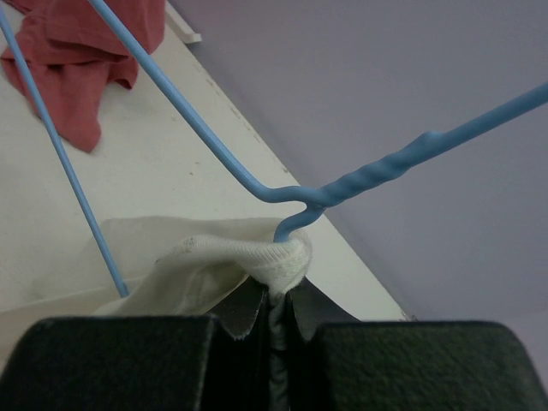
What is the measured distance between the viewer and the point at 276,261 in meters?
0.102

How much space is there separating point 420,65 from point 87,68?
19.58 inches

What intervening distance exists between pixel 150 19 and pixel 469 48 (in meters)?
0.450

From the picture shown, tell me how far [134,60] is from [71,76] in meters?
0.097

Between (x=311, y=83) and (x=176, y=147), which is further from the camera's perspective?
(x=311, y=83)

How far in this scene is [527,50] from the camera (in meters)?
0.460

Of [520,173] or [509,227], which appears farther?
[509,227]

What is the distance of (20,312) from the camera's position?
0.330m

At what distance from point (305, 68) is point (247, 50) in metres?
0.131

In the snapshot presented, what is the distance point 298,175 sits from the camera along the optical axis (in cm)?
72.2

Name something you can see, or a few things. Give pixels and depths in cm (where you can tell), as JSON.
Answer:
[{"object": "hanger", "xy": [377, 171]}, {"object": "t-shirt", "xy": [276, 257], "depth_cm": 10.2}]

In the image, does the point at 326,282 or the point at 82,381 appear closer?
the point at 82,381

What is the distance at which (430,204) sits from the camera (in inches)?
24.57

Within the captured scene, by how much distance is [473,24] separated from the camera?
0.475m

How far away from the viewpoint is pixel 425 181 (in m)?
0.610

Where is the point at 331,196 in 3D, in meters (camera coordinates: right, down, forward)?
(0.015, -0.004, 0.100)

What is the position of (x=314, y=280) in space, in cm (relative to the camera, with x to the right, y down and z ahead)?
(6.0, 12.4, 59.9)

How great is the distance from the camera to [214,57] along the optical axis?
711mm
